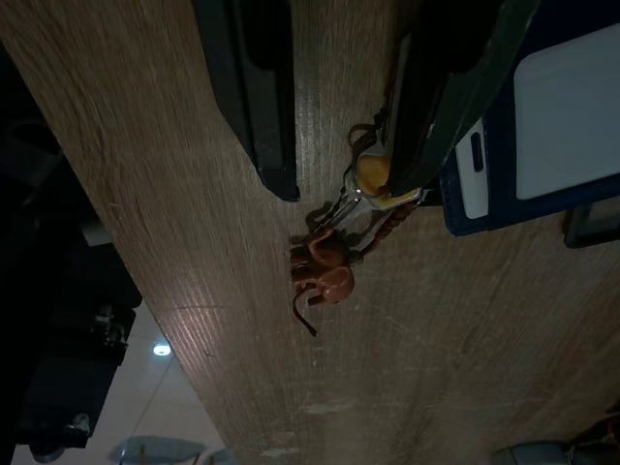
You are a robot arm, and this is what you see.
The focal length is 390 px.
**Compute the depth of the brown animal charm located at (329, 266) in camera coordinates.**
15.6 cm.

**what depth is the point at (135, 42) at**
9.8 cm.

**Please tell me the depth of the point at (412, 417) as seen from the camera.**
31.1 cm.

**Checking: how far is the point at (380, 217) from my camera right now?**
14.9 cm.

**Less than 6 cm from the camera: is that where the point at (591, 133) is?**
Nope.

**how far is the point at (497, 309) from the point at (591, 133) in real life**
11.3 cm.

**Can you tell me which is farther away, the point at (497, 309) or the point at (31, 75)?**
The point at (497, 309).

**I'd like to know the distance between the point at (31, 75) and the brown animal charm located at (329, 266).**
11.3 cm.

